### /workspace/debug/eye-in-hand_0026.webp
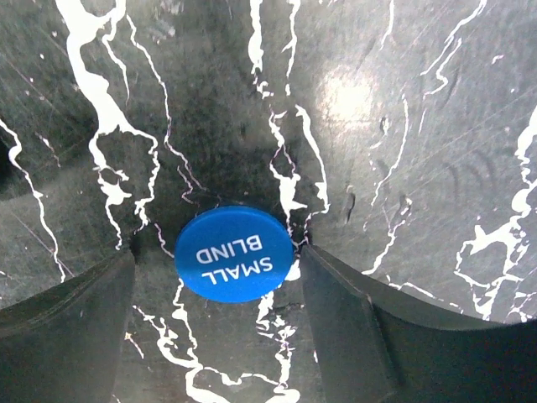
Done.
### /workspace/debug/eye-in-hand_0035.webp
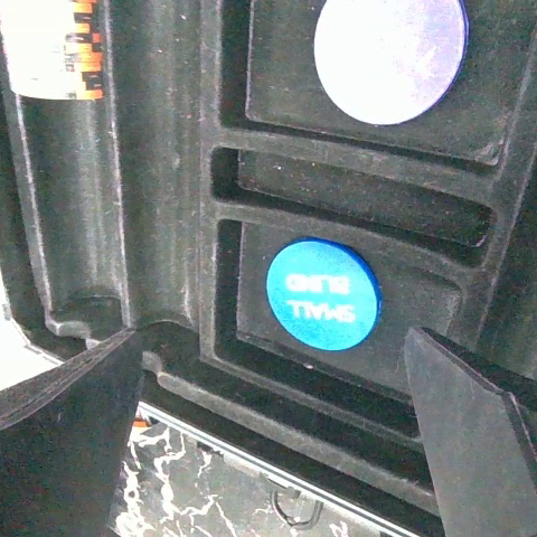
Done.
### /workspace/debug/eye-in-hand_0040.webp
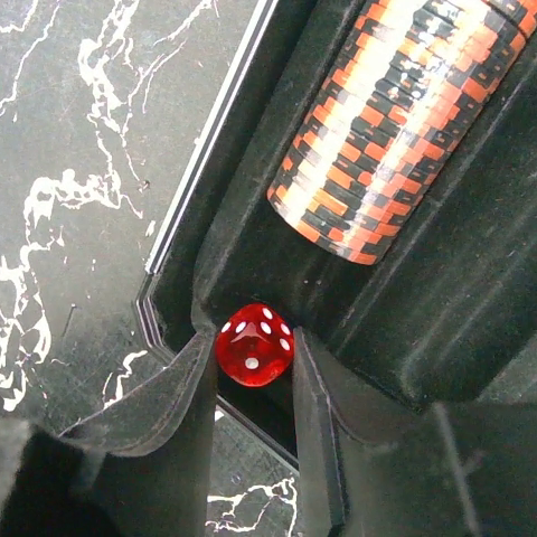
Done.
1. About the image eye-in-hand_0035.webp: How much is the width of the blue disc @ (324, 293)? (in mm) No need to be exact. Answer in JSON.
{"estimate_mm": 49}
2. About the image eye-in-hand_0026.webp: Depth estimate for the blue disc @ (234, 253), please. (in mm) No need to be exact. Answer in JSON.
{"estimate_mm": 144}
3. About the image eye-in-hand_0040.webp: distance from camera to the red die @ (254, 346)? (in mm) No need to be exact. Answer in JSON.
{"estimate_mm": 143}
